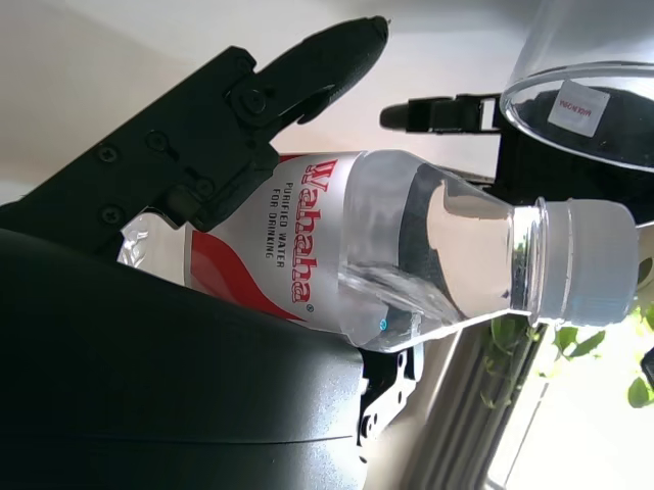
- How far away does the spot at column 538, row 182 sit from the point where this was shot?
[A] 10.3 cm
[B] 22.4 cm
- B
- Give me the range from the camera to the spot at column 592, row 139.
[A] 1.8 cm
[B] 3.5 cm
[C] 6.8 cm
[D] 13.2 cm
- D
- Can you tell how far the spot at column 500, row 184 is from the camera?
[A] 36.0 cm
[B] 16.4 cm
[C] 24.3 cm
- C
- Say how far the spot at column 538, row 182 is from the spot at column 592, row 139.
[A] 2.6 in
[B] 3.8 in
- B
